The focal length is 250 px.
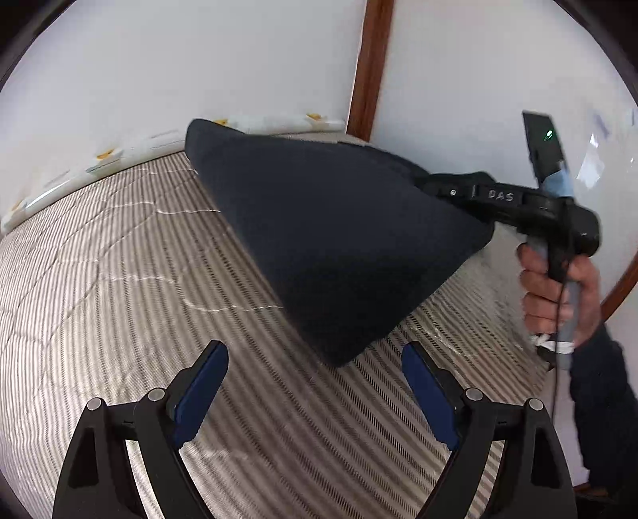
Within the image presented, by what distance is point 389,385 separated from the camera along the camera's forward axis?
0.143 meters

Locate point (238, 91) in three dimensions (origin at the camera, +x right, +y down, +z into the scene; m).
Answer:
(-0.163, -0.391, 0.395)

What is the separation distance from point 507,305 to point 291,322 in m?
0.239

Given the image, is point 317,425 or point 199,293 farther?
point 199,293

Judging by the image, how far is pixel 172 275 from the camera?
0.177 metres

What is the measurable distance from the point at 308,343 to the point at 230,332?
0.052 m

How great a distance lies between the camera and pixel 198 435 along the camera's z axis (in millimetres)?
103

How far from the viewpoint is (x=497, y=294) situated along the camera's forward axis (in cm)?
22.3

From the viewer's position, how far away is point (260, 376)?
13.6cm

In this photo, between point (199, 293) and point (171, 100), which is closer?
point (199, 293)

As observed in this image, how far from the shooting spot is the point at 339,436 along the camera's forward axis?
116mm

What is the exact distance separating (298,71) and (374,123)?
0.276m

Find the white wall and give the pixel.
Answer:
(199, 60)

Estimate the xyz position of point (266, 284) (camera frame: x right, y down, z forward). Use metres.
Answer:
(-0.037, 0.006, 0.186)

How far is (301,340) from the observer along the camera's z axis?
0.157 meters

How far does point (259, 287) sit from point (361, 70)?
25.43 inches

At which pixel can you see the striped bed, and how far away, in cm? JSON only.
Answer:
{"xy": [120, 304], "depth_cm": 14.8}

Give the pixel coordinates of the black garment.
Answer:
(339, 248)

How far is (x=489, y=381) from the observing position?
0.489ft

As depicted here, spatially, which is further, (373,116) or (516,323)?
(373,116)
